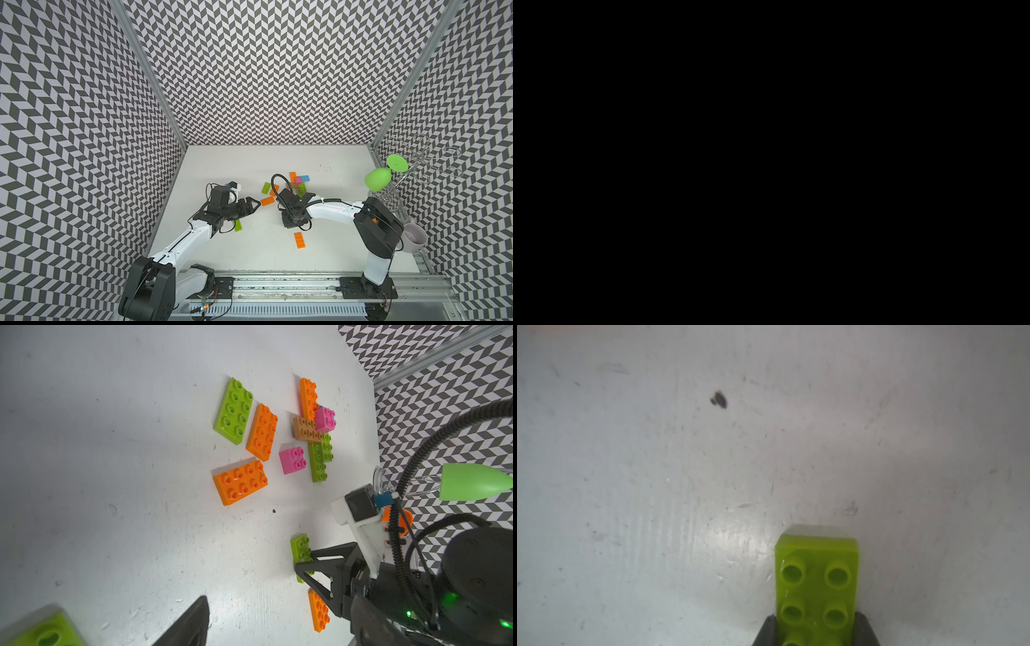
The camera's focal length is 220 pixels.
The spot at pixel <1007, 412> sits 0.066 metres from the camera.
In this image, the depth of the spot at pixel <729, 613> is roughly 0.098 metres.
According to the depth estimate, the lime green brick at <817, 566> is 0.077 metres from the camera.
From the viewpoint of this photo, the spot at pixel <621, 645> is 0.111 metres away.
